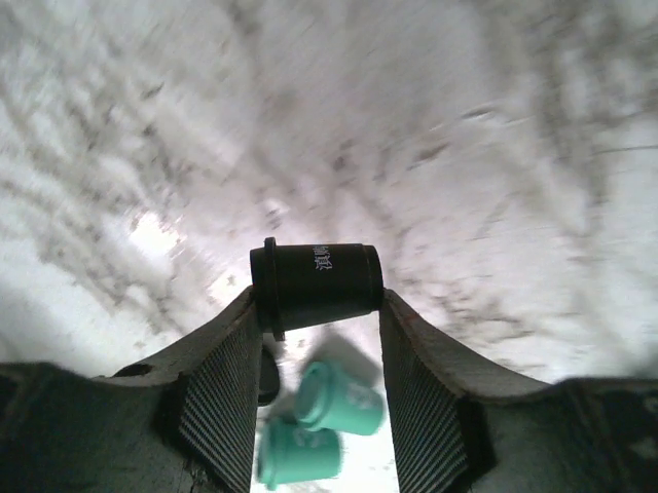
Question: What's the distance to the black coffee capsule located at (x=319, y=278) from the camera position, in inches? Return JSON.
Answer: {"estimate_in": 5.4}

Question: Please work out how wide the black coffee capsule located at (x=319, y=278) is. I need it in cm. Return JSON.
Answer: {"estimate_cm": 2.9}

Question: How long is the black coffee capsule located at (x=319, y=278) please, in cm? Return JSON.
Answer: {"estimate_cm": 4.5}

